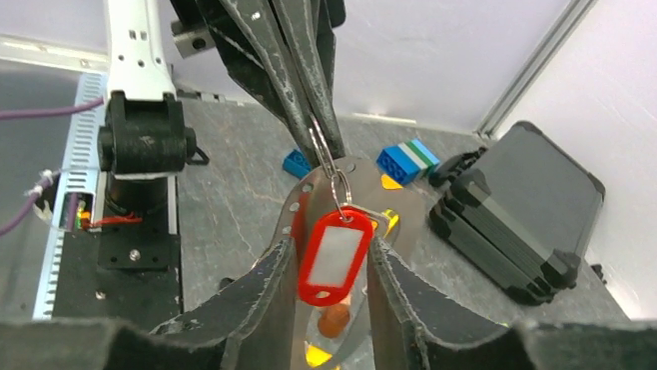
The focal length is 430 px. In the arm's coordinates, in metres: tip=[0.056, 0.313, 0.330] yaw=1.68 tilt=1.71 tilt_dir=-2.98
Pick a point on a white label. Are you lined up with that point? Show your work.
White label: pixel (339, 241)
Where the gripper would land if it went straight down: (331, 243)
Offset right in the picture ≈ 0.003 m
Offset up in the picture ≈ 0.003 m
Picture right, in the arm's axes = (cos(yaw), sin(yaw)) = (cos(1.68), sin(1.68)) = (-0.109, 0.994)
Picture up, in the arm's axes = (-sin(yaw), cos(yaw)) = (-0.994, -0.109)
Move = offset right × picture right + offset up × picture up = 0.003 × (-0.109, 0.994) + 0.003 × (-0.994, -0.109) = (-0.003, 0.003) m
Goal = tip + move = (0.056, 0.313) + (-0.003, 0.003) = (0.053, 0.316) m
Distance to move = √((-0.003)² + 0.003²) = 0.004 m
Lined up (within 0.02 m)? 0.004 < 0.02, so yes
